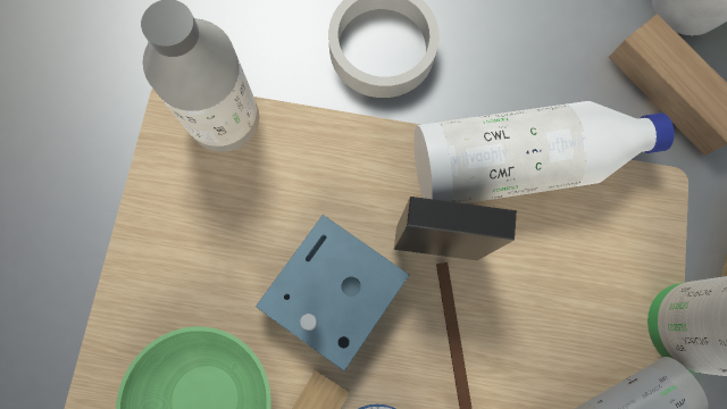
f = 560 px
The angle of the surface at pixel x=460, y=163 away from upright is 73 degrees.
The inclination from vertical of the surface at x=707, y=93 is 90 degrees.
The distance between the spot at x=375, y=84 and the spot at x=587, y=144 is 0.17 m.
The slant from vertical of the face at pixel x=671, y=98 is 0 degrees.
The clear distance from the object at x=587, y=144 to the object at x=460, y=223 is 0.01 m.
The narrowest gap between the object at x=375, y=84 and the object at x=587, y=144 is 0.04 m.
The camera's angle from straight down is 13 degrees.
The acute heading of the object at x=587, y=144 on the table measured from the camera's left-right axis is 9 degrees.
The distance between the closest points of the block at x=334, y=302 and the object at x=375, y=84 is 0.11 m.
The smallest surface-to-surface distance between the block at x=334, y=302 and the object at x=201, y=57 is 0.09 m.
